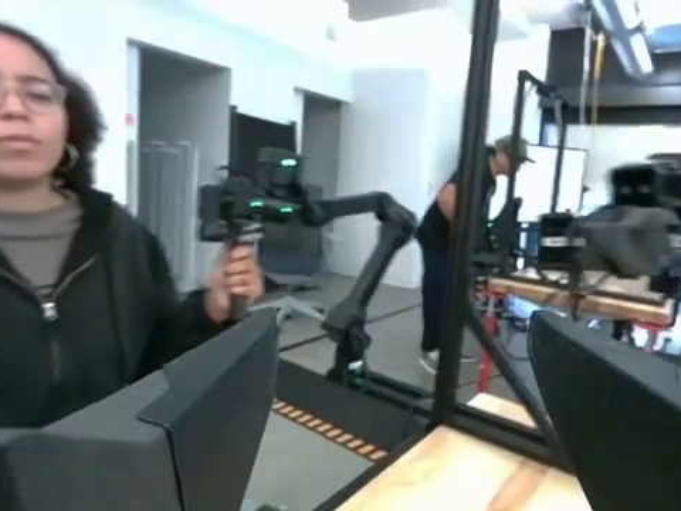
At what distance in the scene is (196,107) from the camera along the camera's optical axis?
438.0 cm

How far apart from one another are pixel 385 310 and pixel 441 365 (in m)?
3.748

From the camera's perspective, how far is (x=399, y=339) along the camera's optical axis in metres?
3.714

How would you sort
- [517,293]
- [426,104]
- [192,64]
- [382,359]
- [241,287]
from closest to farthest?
[241,287], [517,293], [382,359], [192,64], [426,104]

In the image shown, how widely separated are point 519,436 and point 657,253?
0.516m

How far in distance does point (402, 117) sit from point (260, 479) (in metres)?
4.043

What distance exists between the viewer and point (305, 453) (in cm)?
206.5

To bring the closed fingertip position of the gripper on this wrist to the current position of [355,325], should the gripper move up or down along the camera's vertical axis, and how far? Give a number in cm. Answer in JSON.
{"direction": "down", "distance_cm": 12.8}

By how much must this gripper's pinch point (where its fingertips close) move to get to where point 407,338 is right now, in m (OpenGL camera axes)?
(0.543, -0.664, -3.658)

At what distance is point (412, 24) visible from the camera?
487.4 cm

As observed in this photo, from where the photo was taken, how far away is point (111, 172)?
3608 millimetres

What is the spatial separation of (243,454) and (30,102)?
69.7 cm

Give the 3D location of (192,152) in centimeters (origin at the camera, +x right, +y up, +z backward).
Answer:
(-138.2, 96.9, -444.0)

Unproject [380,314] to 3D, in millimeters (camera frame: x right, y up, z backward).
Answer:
(395, -559, -4385)

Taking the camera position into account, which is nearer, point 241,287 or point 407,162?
point 241,287

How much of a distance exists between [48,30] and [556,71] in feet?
15.537

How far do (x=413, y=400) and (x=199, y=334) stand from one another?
0.430m

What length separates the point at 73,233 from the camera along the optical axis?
0.672 m

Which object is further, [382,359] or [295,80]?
[295,80]

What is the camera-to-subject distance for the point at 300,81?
16.097ft

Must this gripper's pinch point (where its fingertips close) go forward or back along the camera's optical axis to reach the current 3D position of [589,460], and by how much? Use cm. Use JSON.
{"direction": "back", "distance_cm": 2.7}

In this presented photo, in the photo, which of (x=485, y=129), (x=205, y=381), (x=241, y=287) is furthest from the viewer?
(x=485, y=129)

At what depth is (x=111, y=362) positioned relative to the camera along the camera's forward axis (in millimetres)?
678

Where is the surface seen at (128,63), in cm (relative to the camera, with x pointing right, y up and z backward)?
(-165.4, 150.9, -371.4)

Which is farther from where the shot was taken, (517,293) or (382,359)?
(382,359)

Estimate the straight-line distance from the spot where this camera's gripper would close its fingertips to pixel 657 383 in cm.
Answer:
5.1

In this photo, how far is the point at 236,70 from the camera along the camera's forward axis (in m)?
4.396
